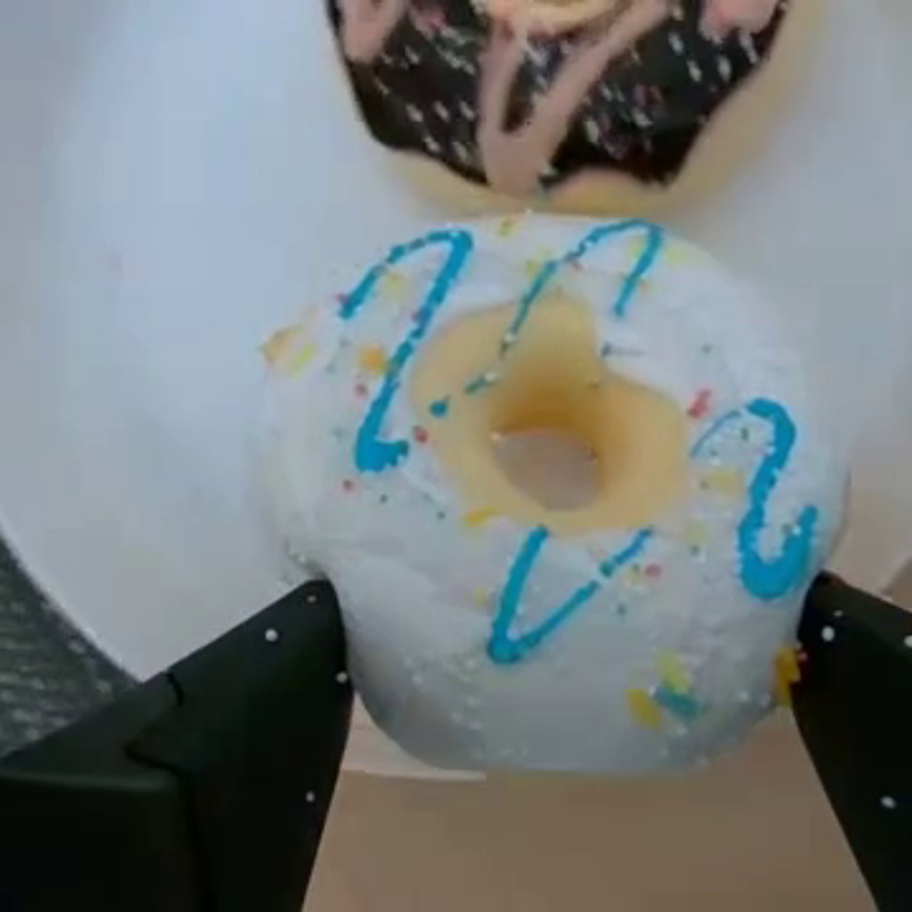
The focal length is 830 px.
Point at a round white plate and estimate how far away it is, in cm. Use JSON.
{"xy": [163, 193], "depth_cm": 15.7}
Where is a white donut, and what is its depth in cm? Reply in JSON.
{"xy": [573, 632], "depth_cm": 8.1}
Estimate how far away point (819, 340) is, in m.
0.134
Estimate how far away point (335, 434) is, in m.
0.089
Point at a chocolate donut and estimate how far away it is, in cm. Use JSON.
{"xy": [533, 92], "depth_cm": 12.8}
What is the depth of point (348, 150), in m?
0.151
